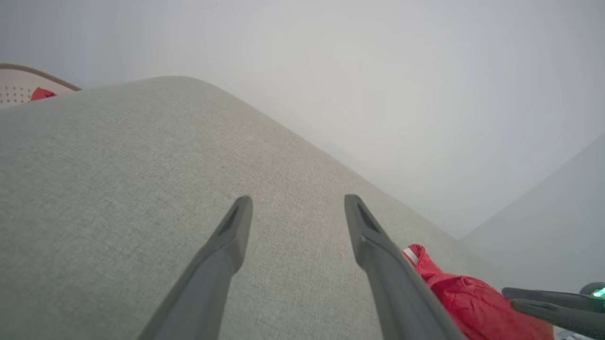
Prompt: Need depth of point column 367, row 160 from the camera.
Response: Point column 367, row 160 sits 73.3 cm from the camera.

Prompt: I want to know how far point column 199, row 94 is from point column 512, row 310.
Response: The Euclidean distance from point column 199, row 94 to point column 512, row 310 measures 53.6 cm.

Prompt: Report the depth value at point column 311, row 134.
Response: The estimated depth of point column 311, row 134 from the camera is 71.9 cm.

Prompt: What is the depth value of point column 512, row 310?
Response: Point column 512, row 310 sits 23.9 cm from the camera.

